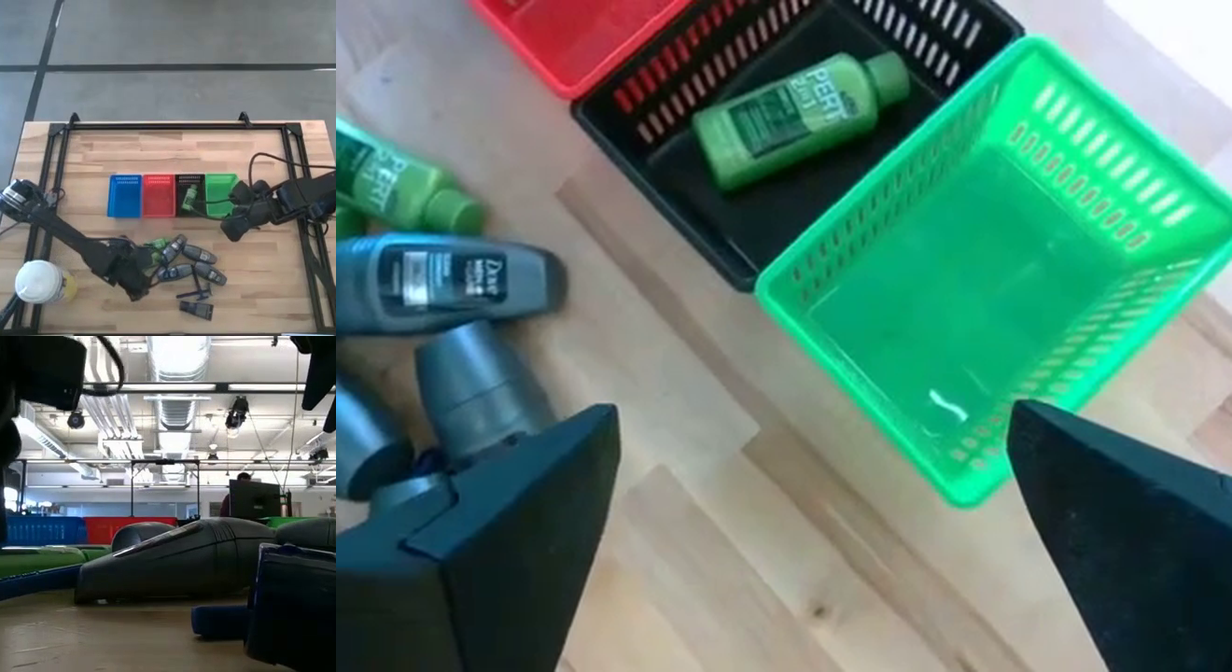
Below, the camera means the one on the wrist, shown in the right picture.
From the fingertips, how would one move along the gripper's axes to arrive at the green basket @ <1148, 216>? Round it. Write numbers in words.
Fourteen centimetres to the right, then one centimetre up, then fifteen centimetres forward
